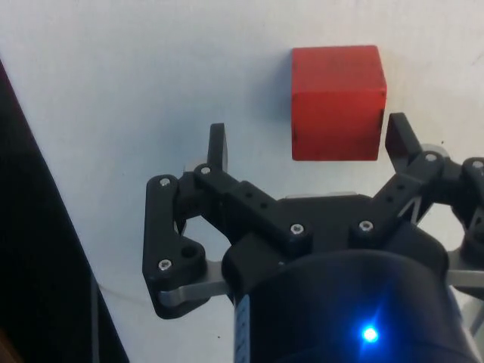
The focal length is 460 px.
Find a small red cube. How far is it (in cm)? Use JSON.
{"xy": [336, 102], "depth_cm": 24.7}
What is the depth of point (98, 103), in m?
0.324
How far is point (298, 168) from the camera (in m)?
0.346
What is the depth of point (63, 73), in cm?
31.1
